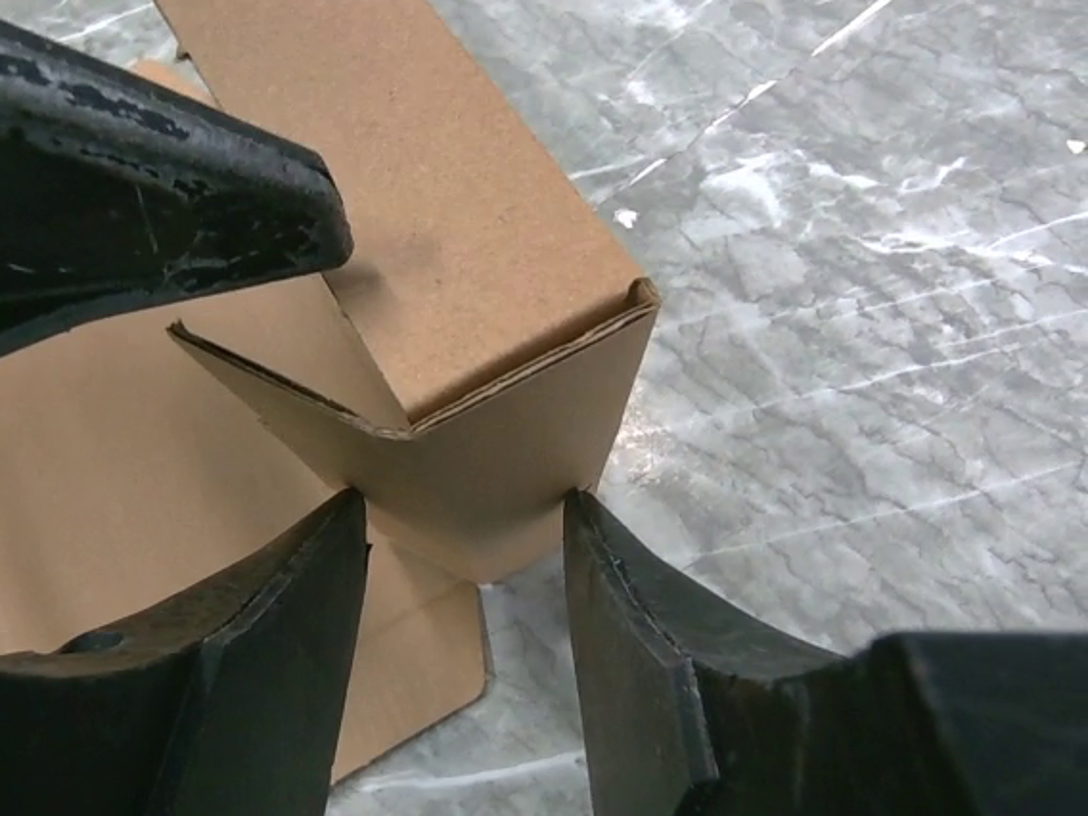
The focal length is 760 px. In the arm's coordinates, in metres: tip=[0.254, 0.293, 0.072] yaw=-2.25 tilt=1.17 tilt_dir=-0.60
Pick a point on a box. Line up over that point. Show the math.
Box: pixel (81, 476)
Spot straight below the gripper: (462, 507)
Error right in the picture: about -0.138 m
Error up in the picture: about 0.023 m
Picture right, in the arm's axes = (cos(yaw), sin(yaw)) = (cos(-2.25), sin(-2.25)) = (-0.628, -0.778)
Picture up, in the arm's axes = (-sin(yaw), cos(yaw)) = (0.778, -0.628)
Move = error right * picture right + error up * picture up = -0.138 * (-0.628, -0.778) + 0.023 * (0.778, -0.628) = (0.105, 0.093) m
New position = tip + move = (0.254, 0.293) + (0.105, 0.093) = (0.359, 0.386) m
Distance to move = sqrt(0.105^2 + 0.093^2) = 0.140 m
Lined up to begin with (within 0.02 m)? 0.140 >= 0.02, so no
